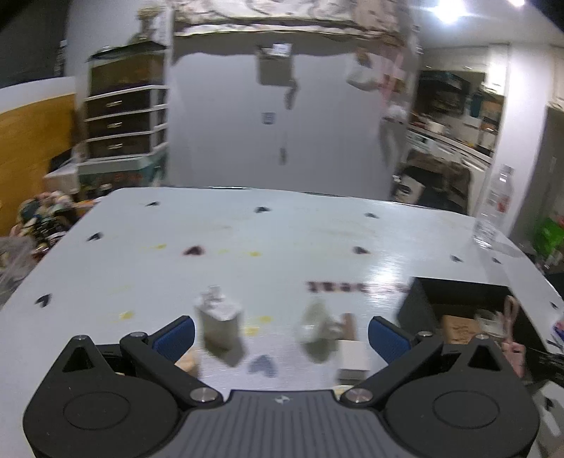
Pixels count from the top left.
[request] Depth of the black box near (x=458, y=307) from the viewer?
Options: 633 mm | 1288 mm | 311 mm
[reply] 311 mm
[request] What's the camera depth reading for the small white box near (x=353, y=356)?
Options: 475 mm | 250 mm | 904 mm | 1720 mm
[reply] 250 mm
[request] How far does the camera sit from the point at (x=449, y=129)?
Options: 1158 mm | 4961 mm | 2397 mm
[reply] 2397 mm
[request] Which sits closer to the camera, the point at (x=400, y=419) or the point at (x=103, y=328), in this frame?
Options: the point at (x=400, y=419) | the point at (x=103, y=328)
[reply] the point at (x=400, y=419)
